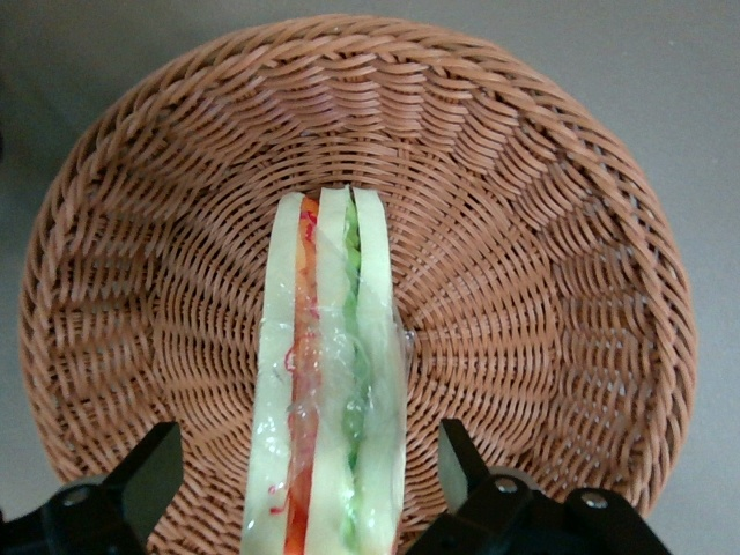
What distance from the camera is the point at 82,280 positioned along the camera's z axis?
20.7 cm

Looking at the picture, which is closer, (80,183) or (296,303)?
(296,303)

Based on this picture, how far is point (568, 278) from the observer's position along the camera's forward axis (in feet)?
0.696

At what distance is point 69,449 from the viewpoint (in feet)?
0.707

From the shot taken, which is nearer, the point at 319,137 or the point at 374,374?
the point at 374,374

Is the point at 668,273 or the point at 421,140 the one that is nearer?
the point at 668,273

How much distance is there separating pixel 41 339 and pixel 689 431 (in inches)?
12.95

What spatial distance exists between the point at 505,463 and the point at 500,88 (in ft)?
0.607

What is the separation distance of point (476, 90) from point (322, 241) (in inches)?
3.30

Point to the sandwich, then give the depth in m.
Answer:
[330, 382], 0.149 m

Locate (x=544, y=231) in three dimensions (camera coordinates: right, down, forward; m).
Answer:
(0.080, -0.024, 0.210)

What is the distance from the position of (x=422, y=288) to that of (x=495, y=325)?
41mm

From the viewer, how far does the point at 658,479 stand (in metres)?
0.190

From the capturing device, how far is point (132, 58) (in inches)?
9.00

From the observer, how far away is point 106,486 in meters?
0.109

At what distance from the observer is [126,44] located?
0.228 m

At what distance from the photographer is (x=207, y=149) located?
0.206 meters

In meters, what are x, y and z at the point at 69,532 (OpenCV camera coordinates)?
(-0.062, 0.051, 0.091)
